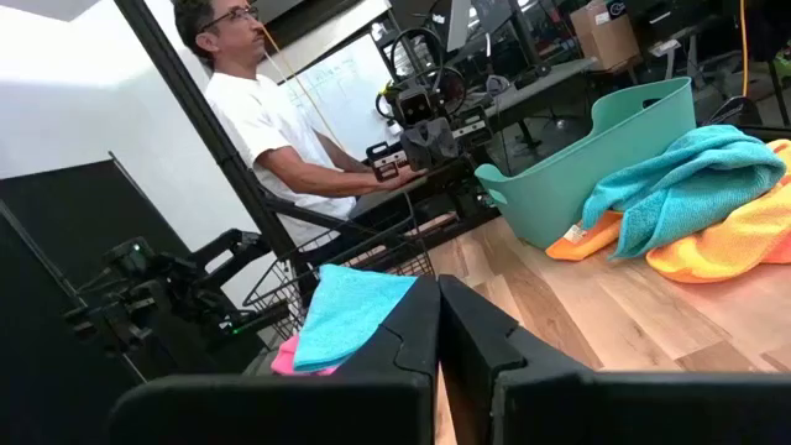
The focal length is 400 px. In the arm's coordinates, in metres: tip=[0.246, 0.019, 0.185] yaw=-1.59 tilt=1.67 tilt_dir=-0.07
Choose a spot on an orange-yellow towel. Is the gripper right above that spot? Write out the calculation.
Orange-yellow towel: at (710, 257)
Where the gripper would land: below the picture
Gap right in the picture: about 0.206 m
Gap up in the picture: about 0.243 m
Picture right, in the arm's axes = (cos(yaw), sin(yaw)) = (cos(-1.59), sin(-1.59)) = (-0.019, -1.000)
Picture up, in the arm's axes = (-sin(yaw), cos(yaw)) = (1.000, -0.019)
Move = gap right * picture right + gap up * picture up = 0.206 * (-0.019, -1.000) + 0.243 * (1.000, -0.019) = (0.239, -0.211) m
New position = tip + move = (0.246, 0.019) + (0.239, -0.211) = (0.485, -0.192) m
Length of the move = sqrt(0.239^2 + (-0.211)^2) = 0.319 m
Lined up (within 0.02 m)? 0.319 >= 0.02, so no
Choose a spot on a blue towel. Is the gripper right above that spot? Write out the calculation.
Blue towel: at (676, 192)
Where the gripper would land: below the picture
Gap right in the picture: about 0.232 m
Gap up in the picture: about 0.308 m
Picture right, in the arm's axes = (cos(yaw), sin(yaw)) = (cos(-1.59), sin(-1.59)) = (-0.019, -1.000)
Picture up, in the arm's axes = (-sin(yaw), cos(yaw)) = (1.000, -0.019)
Move = gap right * picture right + gap up * picture up = 0.232 * (-0.019, -1.000) + 0.308 * (1.000, -0.019) = (0.304, -0.238) m
New position = tip + move = (0.246, 0.019) + (0.304, -0.238) = (0.550, -0.219) m
Length of the move = sqrt(0.304^2 + (-0.238)^2) = 0.386 m
Lined up (within 0.02 m)? 0.386 >= 0.02, so no
